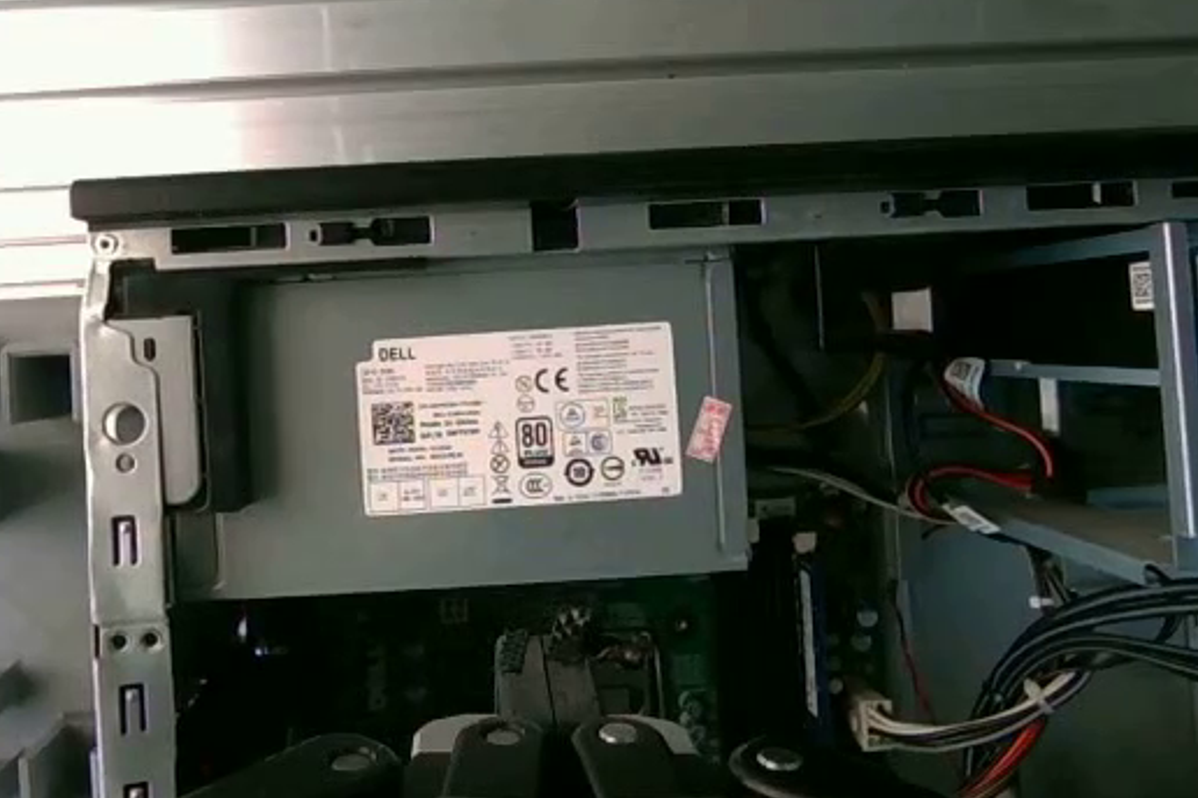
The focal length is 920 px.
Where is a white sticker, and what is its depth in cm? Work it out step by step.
Position in the image: (542, 416)
Edges: (361, 430), (676, 408)
Apparent size = √((676 - 361)² + (430 - 408)²) = 316 px
True size ≈ 7.6 cm
Depth = focal length × true size / apparent size = 920 × 7.6 / 316 = 22.1 cm
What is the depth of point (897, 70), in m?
0.38
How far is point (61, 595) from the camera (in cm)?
36.8
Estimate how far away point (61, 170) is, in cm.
37.8
